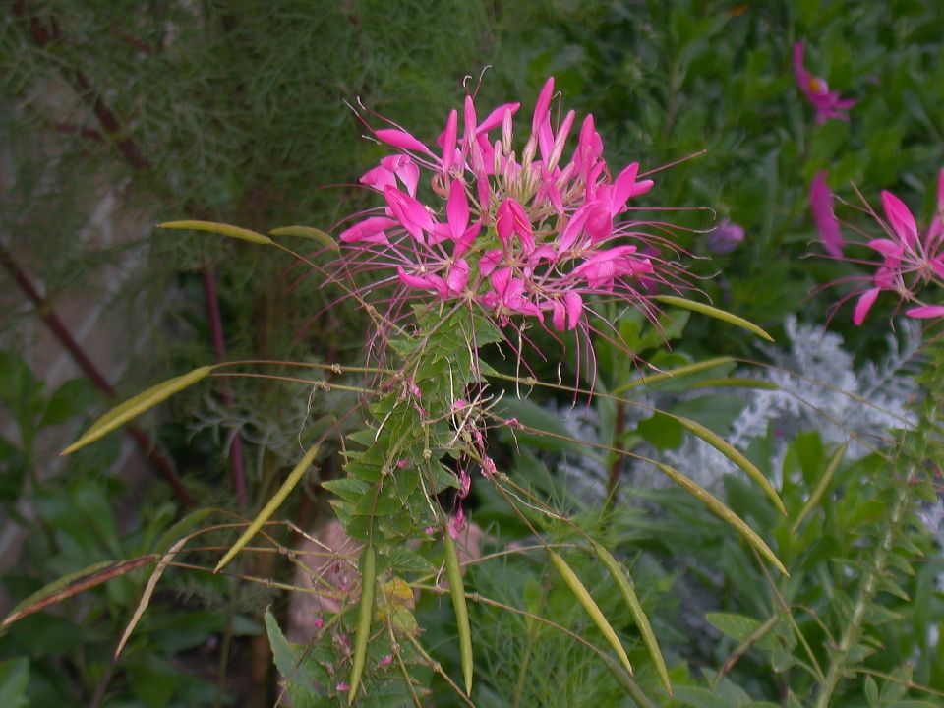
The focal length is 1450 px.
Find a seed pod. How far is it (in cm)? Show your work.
Location: (459, 612)
Edge pixels: (447, 531), (471, 694)
Size in the image = sqrt((471 - 447)**2 + (694 - 531)**2) = 165 px
Physical size ~ 6.2 cm
Distance from the camera = focal length * physical size / size in the image = 1450 * 6.2 / 165 = 54.5 cm
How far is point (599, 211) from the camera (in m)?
0.561
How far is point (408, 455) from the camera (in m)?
0.601
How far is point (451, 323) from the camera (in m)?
0.578
